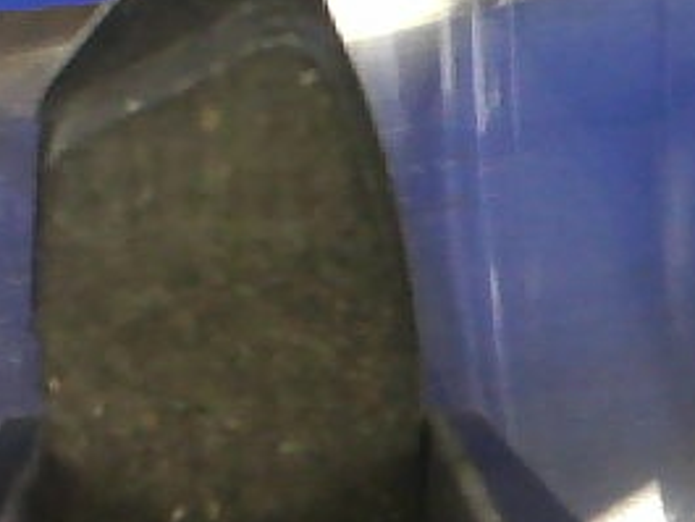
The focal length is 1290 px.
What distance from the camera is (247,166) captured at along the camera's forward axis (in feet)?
0.332

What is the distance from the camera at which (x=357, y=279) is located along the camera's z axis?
105mm

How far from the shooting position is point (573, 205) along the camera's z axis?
488 mm

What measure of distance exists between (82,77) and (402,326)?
3.4 cm

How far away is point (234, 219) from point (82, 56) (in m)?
0.020

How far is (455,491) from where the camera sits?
104 millimetres

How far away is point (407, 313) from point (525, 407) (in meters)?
0.305

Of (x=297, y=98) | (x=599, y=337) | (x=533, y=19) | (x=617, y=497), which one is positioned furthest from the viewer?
(x=533, y=19)

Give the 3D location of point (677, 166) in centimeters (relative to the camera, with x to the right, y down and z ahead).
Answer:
(12.6, -3.7, 51.1)

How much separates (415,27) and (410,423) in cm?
47.8

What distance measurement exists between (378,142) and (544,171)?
0.405 metres

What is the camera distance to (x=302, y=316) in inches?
4.15

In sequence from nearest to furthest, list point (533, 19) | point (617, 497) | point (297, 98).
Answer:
point (297, 98)
point (617, 497)
point (533, 19)

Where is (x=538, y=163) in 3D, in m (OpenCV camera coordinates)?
(0.073, -0.038, 0.505)

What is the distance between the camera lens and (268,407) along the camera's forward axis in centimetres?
10.7

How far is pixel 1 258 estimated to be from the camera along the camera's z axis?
44.6cm

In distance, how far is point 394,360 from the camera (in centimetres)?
10.9

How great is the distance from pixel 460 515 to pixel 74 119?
0.043 m

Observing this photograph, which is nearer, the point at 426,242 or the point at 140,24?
the point at 140,24

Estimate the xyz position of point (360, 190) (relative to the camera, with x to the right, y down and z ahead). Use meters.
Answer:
(0.001, -0.006, 0.103)

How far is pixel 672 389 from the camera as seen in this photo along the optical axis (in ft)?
1.381

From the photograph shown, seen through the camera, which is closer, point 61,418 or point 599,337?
point 61,418

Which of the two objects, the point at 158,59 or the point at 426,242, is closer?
the point at 158,59
